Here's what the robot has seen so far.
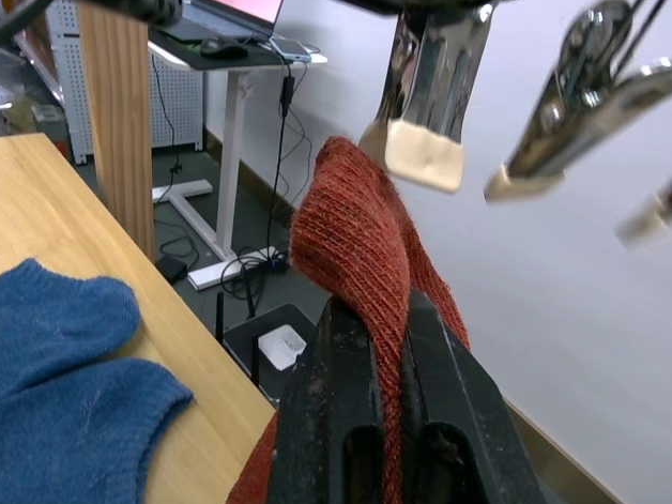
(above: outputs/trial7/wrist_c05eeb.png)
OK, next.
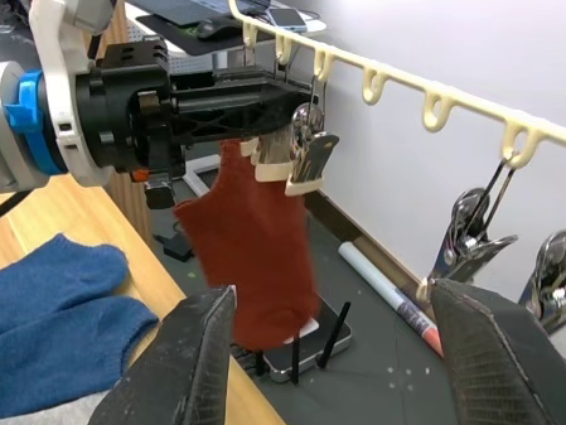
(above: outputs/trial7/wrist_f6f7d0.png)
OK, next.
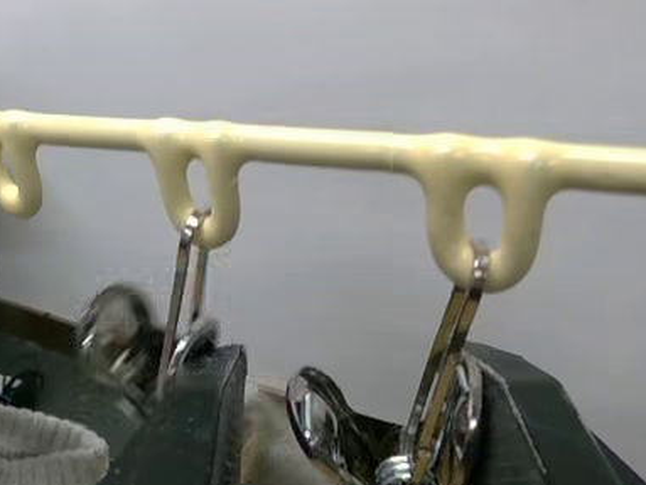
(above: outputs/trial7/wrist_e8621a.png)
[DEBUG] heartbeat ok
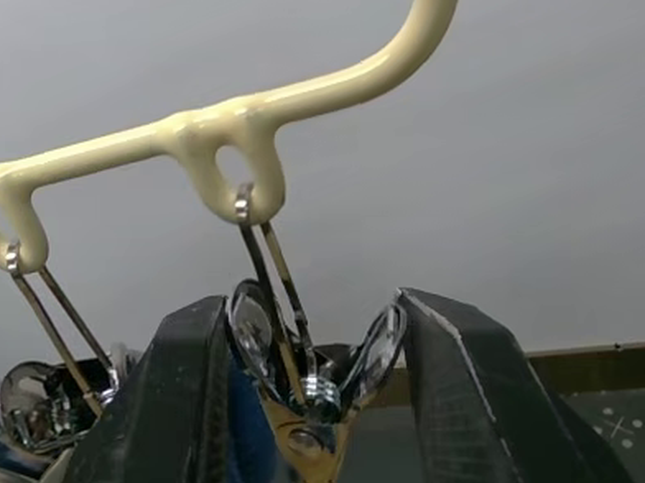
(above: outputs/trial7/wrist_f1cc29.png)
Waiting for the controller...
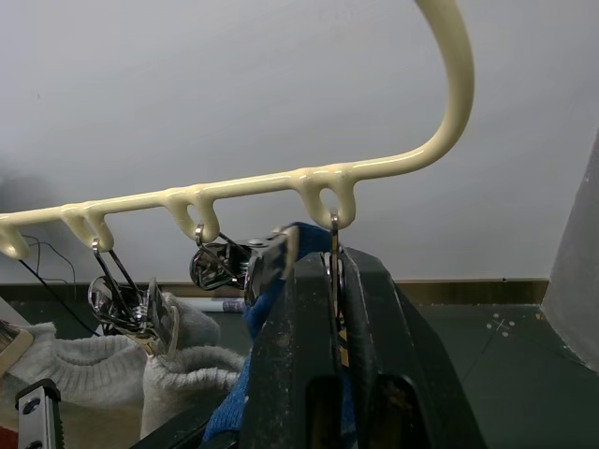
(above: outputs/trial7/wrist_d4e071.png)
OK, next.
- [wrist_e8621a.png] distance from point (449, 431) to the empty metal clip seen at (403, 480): 1.1 centimeters
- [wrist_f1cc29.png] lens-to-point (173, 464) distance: 6.3 centimeters
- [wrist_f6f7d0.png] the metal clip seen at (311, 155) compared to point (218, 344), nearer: point (218, 344)
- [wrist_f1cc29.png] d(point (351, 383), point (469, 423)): 3.7 centimeters
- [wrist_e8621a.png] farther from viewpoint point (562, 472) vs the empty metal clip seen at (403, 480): the empty metal clip seen at (403, 480)
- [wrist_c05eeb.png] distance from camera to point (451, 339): 6.9 centimeters
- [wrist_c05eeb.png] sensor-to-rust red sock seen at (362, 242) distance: 7.7 centimeters
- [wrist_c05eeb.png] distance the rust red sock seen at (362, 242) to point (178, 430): 21.0 centimeters
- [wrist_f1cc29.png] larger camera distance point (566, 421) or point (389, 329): point (389, 329)
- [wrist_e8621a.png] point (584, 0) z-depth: 67.8 centimeters
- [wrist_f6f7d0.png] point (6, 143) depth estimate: 24.2 centimeters
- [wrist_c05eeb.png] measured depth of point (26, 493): 19.4 centimeters
